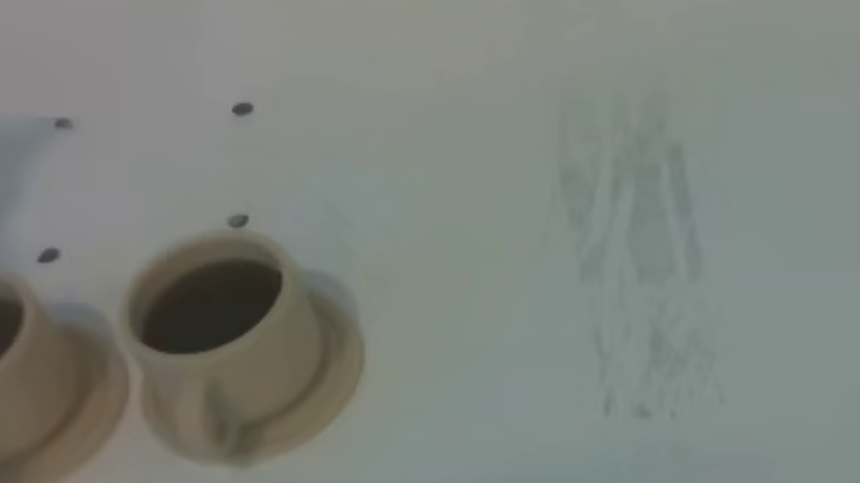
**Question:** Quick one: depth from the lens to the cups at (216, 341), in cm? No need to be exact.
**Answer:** 47

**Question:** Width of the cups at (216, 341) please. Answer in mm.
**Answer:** 74

